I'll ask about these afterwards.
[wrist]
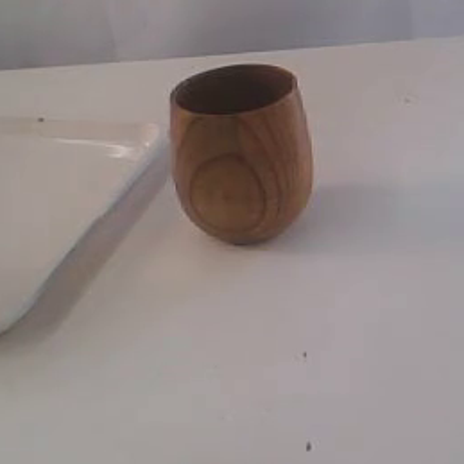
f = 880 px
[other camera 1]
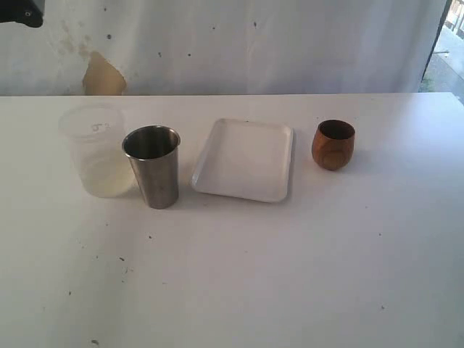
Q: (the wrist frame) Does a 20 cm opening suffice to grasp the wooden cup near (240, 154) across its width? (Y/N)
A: Y
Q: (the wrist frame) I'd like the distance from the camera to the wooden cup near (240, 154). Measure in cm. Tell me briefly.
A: It's roughly 44.3 cm from the lens.
